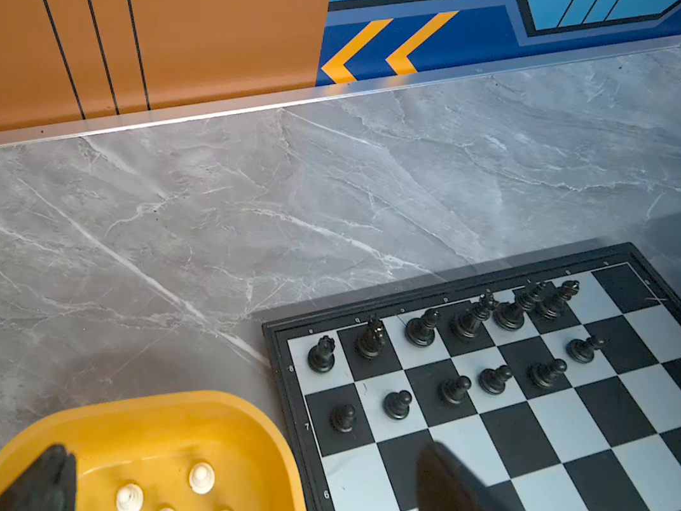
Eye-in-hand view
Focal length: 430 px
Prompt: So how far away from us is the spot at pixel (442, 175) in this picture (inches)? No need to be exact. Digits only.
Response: 18

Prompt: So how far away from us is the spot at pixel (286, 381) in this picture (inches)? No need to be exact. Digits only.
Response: 11

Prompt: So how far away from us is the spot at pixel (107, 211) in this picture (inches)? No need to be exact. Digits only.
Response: 14

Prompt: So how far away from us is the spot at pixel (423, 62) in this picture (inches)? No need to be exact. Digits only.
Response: 22

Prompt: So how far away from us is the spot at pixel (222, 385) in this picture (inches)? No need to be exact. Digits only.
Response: 12

